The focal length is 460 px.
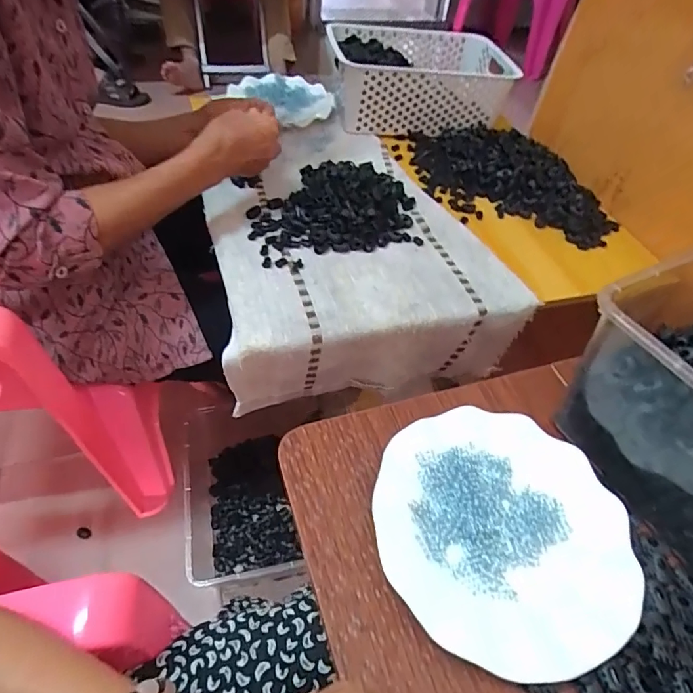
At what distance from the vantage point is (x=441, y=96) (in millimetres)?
755

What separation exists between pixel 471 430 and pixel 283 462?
15.7cm

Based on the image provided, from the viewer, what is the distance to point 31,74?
0.410 metres

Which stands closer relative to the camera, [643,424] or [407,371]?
[643,424]

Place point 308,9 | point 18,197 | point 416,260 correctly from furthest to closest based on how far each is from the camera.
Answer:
point 308,9 > point 416,260 > point 18,197

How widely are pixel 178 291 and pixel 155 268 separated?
0.160 feet

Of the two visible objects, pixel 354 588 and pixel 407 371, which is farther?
pixel 407 371

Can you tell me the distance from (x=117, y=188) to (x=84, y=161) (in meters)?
0.099

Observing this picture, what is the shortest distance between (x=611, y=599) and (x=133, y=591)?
1.118 feet

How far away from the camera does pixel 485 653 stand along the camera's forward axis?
0.940ft

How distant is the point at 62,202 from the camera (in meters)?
0.445

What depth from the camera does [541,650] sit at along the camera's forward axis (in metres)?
0.288

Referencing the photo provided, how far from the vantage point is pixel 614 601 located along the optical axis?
309 mm

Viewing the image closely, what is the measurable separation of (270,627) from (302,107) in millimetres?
787

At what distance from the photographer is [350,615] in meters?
0.312

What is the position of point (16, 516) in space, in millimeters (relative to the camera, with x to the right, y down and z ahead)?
(-574, 295, 803)

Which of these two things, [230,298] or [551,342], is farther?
[551,342]

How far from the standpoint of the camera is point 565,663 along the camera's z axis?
0.282 m

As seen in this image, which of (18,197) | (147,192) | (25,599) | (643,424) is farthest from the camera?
(147,192)

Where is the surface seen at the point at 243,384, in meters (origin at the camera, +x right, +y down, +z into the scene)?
(-0.115, 0.043, 0.514)

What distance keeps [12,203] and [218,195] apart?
265mm

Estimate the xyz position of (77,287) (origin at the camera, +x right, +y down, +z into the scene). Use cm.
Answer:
(-31.9, -7.0, 54.8)

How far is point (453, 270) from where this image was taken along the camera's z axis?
58.7 cm
